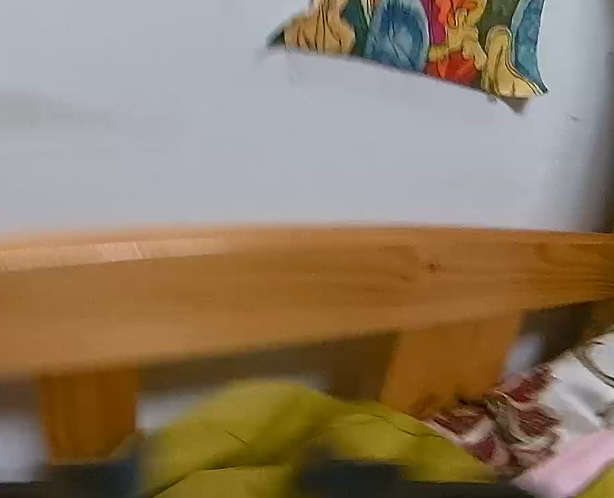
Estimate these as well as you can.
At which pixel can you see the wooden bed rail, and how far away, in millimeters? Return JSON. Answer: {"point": [156, 293], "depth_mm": 207}
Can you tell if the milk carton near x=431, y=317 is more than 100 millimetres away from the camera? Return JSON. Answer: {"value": null}
